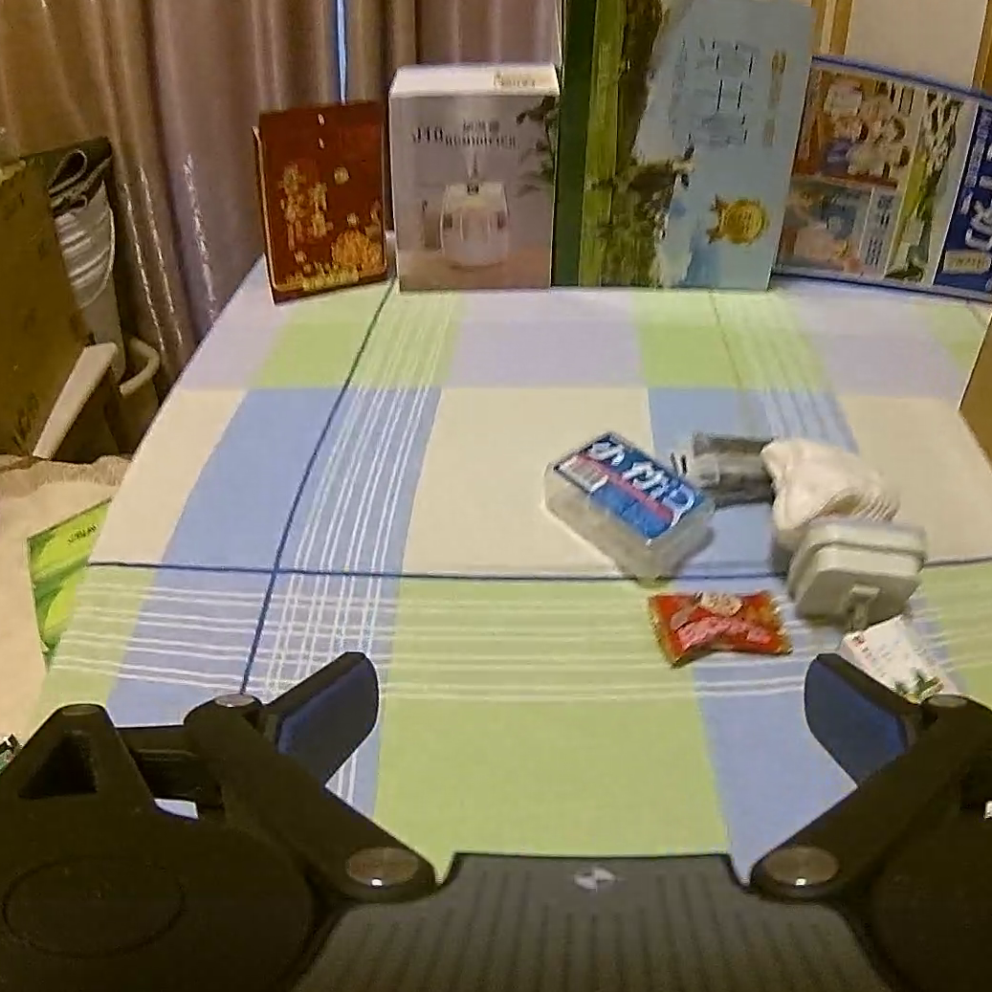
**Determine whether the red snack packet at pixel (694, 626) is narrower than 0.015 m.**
No.

